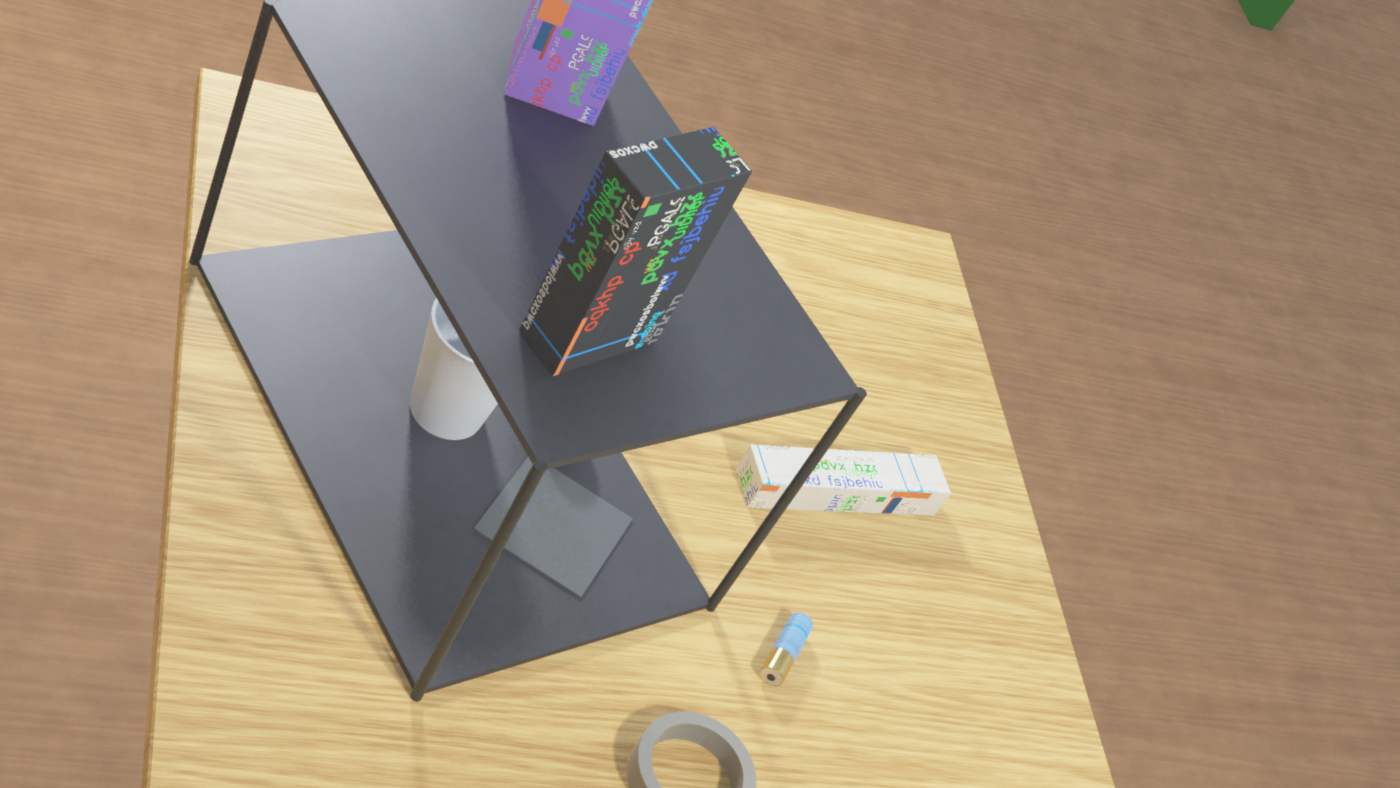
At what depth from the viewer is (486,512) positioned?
4.927ft

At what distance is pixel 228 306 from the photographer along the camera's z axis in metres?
1.538

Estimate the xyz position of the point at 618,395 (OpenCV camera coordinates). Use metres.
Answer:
(-0.055, 0.001, 1.248)

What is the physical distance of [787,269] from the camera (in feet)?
6.138

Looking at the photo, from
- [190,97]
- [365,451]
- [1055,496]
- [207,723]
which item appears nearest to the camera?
[207,723]

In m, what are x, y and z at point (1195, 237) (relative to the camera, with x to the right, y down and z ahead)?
(1.001, -0.316, 3.724)

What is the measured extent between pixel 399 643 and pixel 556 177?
370mm

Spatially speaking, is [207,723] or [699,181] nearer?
[699,181]

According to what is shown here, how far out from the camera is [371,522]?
145.3 cm

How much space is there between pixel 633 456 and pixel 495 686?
0.943ft

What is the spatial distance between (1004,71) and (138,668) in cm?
233.5

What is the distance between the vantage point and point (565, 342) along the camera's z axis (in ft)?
3.989

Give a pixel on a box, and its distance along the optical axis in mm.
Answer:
(633, 247), 1161 mm

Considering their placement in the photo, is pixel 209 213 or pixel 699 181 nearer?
pixel 699 181

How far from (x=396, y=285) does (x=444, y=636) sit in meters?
0.424

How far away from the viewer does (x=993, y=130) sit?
3.685 meters

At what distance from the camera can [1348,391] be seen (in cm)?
358.1

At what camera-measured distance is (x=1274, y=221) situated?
153.01 inches
